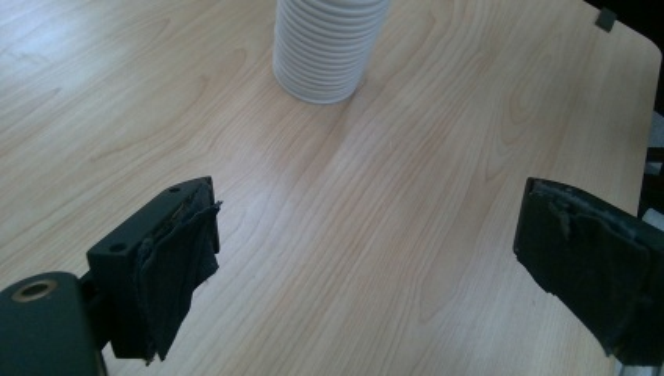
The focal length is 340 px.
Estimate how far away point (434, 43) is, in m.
0.334
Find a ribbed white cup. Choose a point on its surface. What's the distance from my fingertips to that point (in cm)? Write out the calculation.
Where the fingertips would meet: at (362, 194), depth ≈ 11.2 cm
Ribbed white cup: at (326, 28), depth ≈ 20.9 cm
Forward = object depth − fingertip depth = 20.9 − 11.2 = 9.7 cm
Right of the fingertips ≈ -1.3 cm
Down from the fingertips ≈ -10.0 cm
Total distance = √(forward² + right² + down²) = √(9.7² + (-1.3)² + (-10.0)²) = 14.0 cm
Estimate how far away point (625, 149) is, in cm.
32.4
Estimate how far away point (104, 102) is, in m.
0.230
